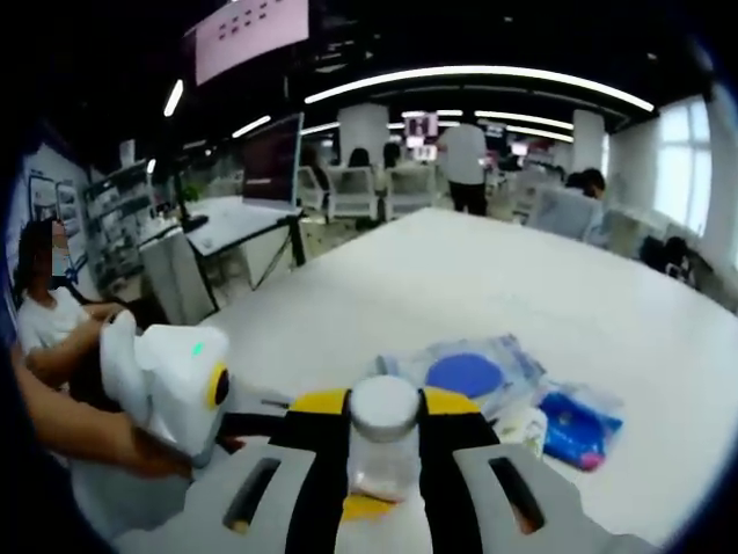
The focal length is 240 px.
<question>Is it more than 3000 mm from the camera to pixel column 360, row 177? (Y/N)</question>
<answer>N.</answer>
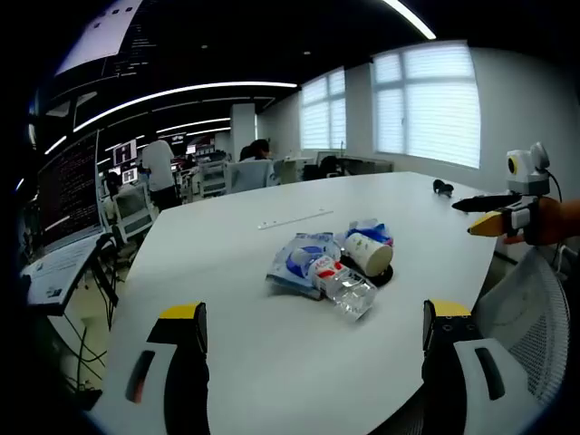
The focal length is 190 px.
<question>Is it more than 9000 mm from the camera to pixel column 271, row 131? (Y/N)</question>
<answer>N.</answer>
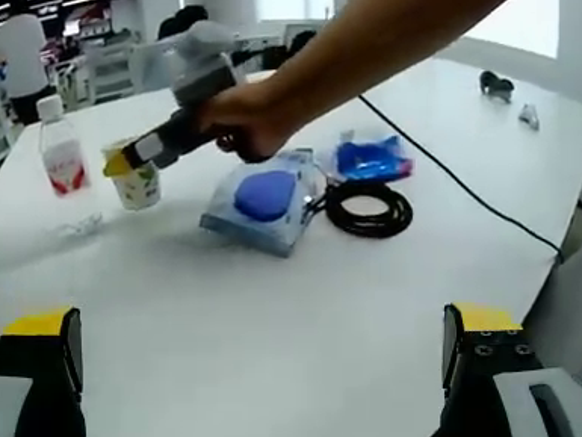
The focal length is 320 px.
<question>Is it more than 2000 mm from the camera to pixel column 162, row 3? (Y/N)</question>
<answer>Y.</answer>
